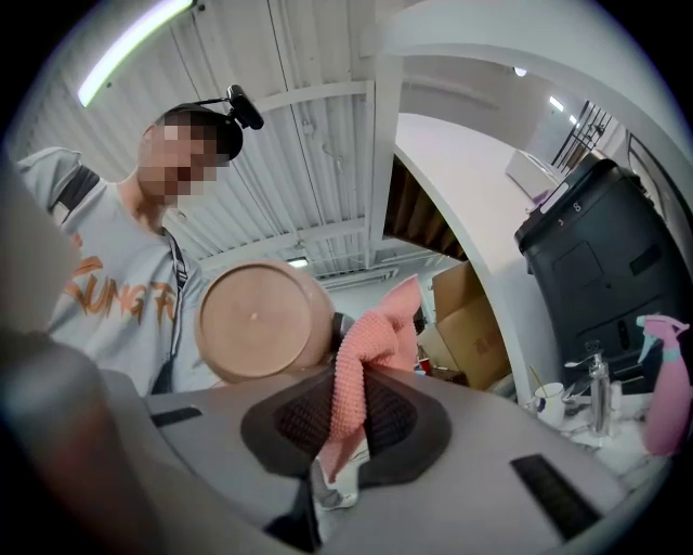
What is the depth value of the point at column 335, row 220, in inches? 90.7
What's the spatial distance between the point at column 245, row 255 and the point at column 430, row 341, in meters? 2.647
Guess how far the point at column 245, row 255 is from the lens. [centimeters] 229.0
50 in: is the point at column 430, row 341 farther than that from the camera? no
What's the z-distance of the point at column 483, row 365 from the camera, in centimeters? 64.7
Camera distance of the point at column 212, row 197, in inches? 58.3
